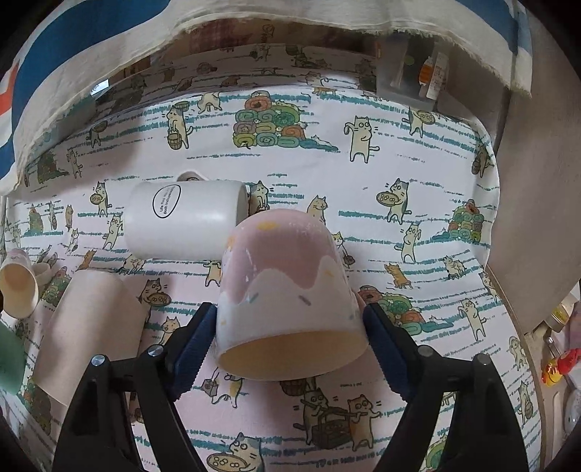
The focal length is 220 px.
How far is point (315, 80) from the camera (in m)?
0.231
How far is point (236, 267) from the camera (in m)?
0.112
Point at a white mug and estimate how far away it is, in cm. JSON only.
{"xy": [182, 222], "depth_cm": 16.6}
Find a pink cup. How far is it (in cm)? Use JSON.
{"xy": [287, 291], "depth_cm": 9.5}
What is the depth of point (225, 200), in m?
0.172
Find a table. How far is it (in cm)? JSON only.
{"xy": [418, 120], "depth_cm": 18.9}
